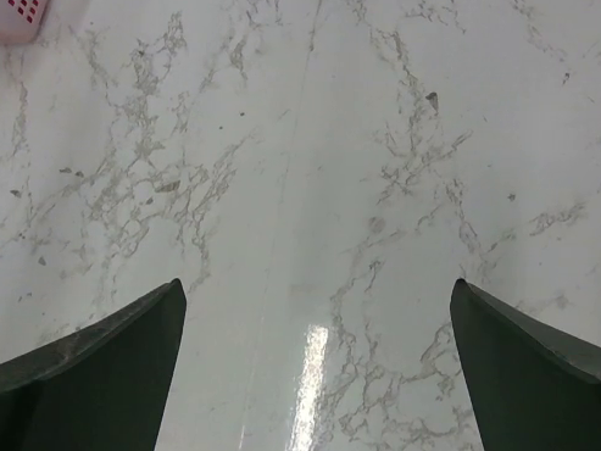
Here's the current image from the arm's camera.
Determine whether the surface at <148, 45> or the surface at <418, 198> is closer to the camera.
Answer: surface at <418, 198>
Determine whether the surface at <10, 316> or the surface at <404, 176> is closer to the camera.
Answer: surface at <404, 176>
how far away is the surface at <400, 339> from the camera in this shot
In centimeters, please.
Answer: 32.7
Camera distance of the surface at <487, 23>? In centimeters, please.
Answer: 36.3
